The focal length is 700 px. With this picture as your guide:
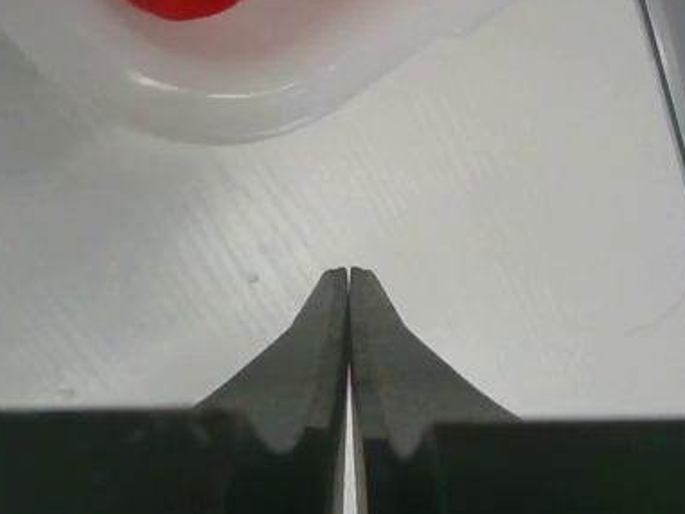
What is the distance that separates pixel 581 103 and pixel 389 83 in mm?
86

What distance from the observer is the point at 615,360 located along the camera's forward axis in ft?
1.070

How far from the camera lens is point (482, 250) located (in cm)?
27.6

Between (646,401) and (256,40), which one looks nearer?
(256,40)

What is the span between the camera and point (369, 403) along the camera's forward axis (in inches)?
3.22

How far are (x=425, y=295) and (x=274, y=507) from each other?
0.227 metres

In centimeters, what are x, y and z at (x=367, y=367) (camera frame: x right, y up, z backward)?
(0.3, -1.4, -9.4)

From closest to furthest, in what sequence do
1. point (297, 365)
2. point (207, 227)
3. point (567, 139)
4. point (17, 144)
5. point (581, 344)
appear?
point (297, 365)
point (17, 144)
point (207, 227)
point (567, 139)
point (581, 344)

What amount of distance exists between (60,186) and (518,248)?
17.3cm

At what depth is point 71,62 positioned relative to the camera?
10.8 cm

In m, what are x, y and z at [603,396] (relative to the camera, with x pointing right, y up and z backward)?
(0.122, -0.065, -0.330)

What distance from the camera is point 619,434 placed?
0.109ft

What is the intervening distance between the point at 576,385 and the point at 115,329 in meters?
0.204

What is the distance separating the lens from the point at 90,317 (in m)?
0.225

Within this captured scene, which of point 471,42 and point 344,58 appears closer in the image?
point 344,58

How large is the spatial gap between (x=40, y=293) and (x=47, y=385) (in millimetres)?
31

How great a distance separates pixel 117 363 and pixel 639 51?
0.230 metres

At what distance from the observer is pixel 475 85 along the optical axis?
25.1cm

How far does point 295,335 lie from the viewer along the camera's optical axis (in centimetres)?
10.6

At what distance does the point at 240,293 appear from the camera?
0.242 meters

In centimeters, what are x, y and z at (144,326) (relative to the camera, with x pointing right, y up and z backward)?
(-6.5, -2.2, -23.3)

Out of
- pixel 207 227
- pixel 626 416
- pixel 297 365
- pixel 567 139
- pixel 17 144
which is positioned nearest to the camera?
pixel 297 365

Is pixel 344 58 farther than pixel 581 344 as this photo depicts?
No
